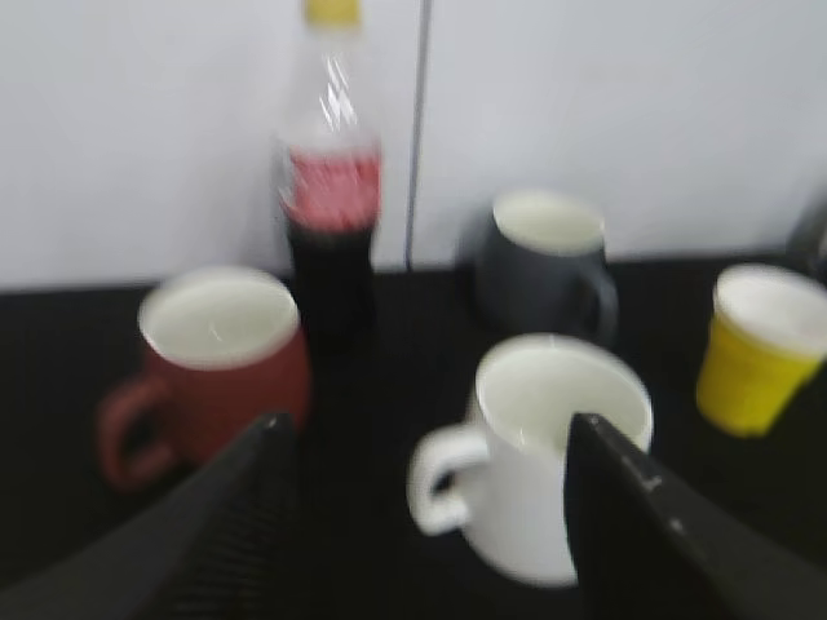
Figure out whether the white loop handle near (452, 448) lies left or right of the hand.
My answer: right.
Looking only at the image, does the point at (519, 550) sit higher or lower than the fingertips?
The point at (519, 550) is lower in the image.
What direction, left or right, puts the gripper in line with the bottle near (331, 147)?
That's left.
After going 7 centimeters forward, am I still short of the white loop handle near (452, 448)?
Yes.
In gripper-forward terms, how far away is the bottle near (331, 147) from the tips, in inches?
Still 9.7 inches.
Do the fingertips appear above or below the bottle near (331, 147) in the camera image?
In the camera image, the fingertips are below the bottle near (331, 147).
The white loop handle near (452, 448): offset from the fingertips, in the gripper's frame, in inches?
Move the gripper 0.5 inches right, 3.5 inches down and 5.1 inches forward.
